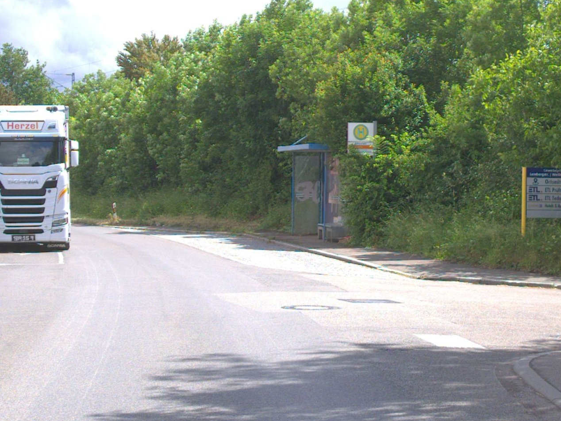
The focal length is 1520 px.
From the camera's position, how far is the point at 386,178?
41.7 meters

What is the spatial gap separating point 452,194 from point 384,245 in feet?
8.94

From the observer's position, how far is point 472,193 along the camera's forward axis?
3912 cm

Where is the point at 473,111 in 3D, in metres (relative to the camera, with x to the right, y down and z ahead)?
(5.09, -2.59, 40.07)

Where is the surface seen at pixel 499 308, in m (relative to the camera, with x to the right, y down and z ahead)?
(3.10, 1.38, 21.51)

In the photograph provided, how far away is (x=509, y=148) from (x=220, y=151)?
111 ft

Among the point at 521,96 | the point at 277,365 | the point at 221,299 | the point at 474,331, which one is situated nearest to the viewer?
the point at 277,365

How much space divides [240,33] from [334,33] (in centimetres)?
1862

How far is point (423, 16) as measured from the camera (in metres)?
44.9

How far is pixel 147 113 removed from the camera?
75838 mm

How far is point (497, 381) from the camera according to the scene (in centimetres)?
1205

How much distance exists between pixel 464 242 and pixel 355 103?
859 centimetres

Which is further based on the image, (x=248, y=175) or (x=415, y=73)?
(x=248, y=175)

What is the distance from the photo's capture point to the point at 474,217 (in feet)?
116

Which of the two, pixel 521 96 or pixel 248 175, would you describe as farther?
pixel 248 175

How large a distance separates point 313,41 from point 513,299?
3059cm

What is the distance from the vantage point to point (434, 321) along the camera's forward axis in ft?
60.0

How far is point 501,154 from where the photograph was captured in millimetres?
37658

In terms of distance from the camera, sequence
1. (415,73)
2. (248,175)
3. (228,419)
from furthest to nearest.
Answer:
(248,175) > (415,73) > (228,419)

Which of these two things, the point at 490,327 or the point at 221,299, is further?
the point at 221,299

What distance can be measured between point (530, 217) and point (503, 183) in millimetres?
2116

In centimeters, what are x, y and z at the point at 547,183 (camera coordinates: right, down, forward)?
(564, -58, 3206)

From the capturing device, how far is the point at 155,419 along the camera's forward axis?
33.4ft
